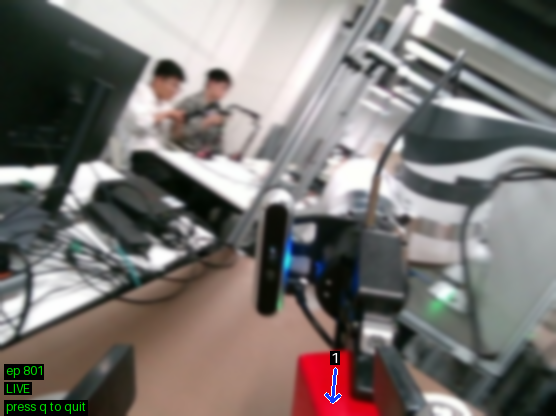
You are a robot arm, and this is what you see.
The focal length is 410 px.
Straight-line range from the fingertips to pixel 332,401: 100 mm.
